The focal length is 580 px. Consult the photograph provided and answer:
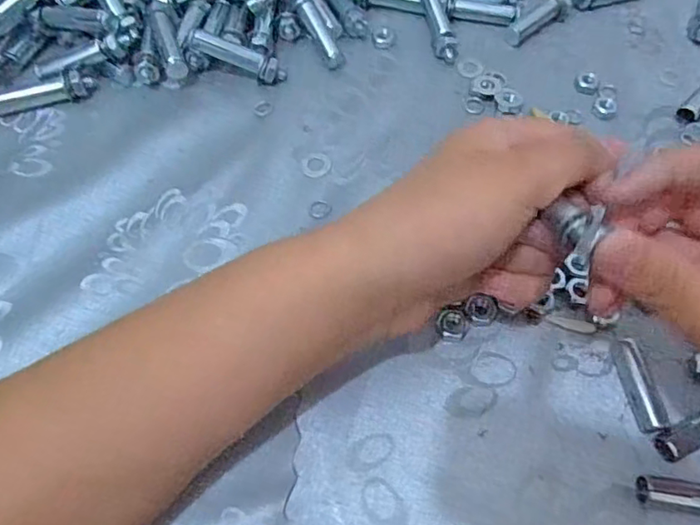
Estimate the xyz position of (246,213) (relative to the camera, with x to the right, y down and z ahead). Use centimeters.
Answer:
(-5.2, -2.5, 29.2)

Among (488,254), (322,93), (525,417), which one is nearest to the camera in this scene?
(488,254)

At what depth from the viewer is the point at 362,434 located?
0.243m

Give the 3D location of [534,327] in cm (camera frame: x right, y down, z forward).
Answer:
(8.5, 3.0, 26.4)

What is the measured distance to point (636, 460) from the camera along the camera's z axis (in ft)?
0.776

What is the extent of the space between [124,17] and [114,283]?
0.161 m

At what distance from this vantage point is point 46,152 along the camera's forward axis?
12.03 inches

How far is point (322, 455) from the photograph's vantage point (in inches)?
9.35

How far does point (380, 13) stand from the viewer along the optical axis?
358 mm

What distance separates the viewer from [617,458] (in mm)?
237

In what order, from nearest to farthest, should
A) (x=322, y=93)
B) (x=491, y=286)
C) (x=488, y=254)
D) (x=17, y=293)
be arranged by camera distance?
(x=488, y=254) < (x=491, y=286) < (x=17, y=293) < (x=322, y=93)

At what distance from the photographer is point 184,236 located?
28.7 cm

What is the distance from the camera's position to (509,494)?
23.0 centimetres

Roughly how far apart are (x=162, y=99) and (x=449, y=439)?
0.786 ft

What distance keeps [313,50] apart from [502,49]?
4.57 inches

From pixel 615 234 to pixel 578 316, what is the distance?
0.097m

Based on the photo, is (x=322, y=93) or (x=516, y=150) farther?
(x=322, y=93)

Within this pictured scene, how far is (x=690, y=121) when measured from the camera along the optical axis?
32.1cm

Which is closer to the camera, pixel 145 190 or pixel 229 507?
pixel 229 507

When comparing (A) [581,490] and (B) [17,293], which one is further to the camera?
(B) [17,293]

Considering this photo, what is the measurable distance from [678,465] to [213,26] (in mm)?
331

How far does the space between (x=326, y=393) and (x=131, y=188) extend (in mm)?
144

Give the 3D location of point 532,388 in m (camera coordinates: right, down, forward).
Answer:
(0.080, 0.055, 0.252)
